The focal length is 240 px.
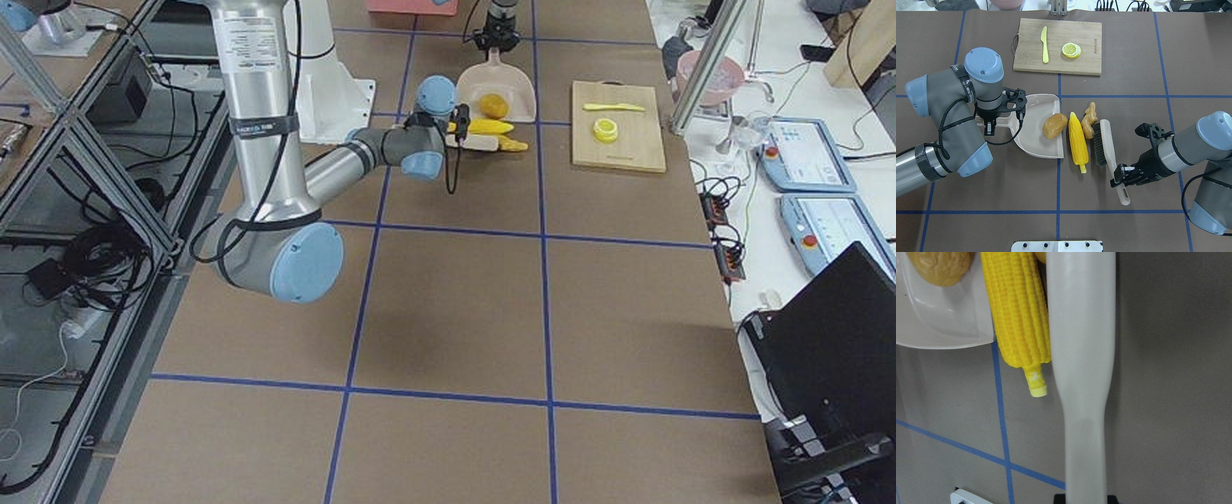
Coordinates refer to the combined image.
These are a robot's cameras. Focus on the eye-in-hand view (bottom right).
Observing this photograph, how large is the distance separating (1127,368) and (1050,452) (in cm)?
13.6

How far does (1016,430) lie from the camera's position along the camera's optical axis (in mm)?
298

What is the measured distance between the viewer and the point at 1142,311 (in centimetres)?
18.8

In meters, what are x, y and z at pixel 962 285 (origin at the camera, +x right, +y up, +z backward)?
(-0.119, 0.107, -0.283)

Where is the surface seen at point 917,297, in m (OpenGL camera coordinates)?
(-0.203, 0.110, -0.332)

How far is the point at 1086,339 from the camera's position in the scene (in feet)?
0.37

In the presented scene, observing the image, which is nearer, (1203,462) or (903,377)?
(1203,462)

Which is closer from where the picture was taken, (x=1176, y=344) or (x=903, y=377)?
(x=1176, y=344)

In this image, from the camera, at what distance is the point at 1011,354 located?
0.20 metres

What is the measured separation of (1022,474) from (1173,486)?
0.18 meters

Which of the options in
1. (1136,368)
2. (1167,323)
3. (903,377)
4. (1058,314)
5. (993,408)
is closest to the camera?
(1058,314)

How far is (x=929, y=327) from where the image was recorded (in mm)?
323

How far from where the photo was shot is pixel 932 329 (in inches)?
12.66

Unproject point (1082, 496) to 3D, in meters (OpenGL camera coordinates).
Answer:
(0.009, -0.058, -0.119)

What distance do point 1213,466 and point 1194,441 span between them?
0.075 ft

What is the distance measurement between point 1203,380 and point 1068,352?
0.389 ft

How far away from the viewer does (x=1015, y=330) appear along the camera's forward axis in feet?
0.66

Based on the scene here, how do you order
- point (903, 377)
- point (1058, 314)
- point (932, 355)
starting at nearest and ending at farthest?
point (1058, 314), point (932, 355), point (903, 377)

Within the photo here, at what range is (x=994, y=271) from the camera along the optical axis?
20.0 cm

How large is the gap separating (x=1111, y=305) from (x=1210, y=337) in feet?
0.31

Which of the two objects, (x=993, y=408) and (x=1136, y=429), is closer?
(x=1136, y=429)

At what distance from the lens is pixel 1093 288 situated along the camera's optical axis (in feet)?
0.36

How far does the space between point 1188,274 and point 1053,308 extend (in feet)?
0.36
